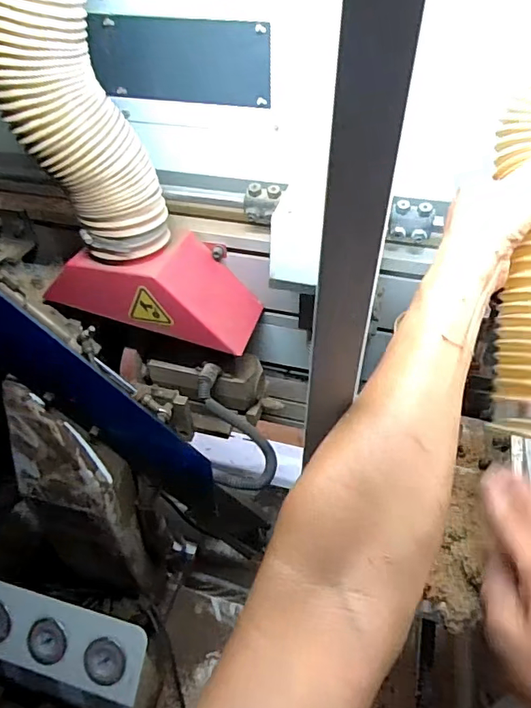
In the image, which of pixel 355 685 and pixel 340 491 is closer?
pixel 355 685

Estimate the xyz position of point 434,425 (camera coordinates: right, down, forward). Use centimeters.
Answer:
(10.2, 4.3, 29.7)

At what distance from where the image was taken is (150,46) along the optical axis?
25.18 inches

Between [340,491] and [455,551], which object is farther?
[455,551]

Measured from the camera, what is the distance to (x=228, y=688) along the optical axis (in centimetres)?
21.4

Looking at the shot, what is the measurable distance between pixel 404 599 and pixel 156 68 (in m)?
0.684

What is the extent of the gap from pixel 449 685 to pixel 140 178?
2.713 feet

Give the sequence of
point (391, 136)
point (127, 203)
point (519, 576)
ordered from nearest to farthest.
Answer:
1. point (391, 136)
2. point (519, 576)
3. point (127, 203)

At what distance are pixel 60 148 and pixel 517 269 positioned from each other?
459mm

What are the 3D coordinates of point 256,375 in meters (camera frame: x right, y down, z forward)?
(-0.012, 0.031, 0.721)

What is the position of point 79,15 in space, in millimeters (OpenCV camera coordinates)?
(-181, -330, 485)

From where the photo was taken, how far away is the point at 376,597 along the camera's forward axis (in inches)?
9.83

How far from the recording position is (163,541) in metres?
0.810

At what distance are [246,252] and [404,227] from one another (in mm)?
219

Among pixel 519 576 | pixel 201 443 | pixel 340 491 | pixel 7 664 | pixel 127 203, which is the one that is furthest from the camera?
pixel 201 443

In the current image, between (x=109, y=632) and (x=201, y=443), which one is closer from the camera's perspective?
(x=109, y=632)

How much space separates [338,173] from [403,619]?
223 millimetres

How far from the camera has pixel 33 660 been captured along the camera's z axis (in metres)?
0.691

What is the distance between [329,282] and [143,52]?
0.553 metres

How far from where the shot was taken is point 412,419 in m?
0.293

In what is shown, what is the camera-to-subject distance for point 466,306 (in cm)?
33.1

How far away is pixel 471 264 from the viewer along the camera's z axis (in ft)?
1.119

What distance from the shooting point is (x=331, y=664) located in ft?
0.731
